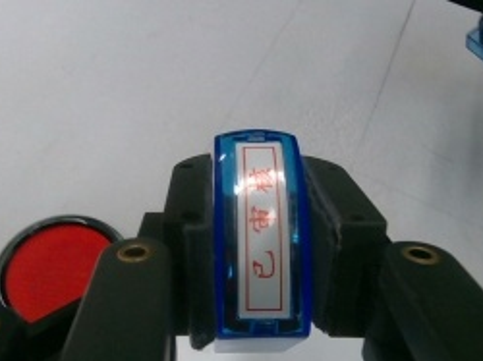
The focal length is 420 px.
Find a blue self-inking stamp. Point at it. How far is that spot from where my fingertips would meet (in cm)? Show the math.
Where the fingertips would meet: pixel (244, 213), depth ~ 10.8 cm
Blue self-inking stamp: pixel (261, 192), depth ~ 8.5 cm
Ahead = object depth - fingertip depth = 8.5 - 10.8 = -2.3 cm
Right of the fingertips ~ 0.3 cm
Down from the fingertips ~ -0.3 cm
Total distance = sqrt(ahead**2 + right**2 + down**2) = sqrt((-2.3)**2 + 0.3**2 + (-0.3)**2) = 2.3 cm
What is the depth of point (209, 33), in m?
0.329
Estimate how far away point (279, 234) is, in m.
0.085
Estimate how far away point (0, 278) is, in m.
0.202
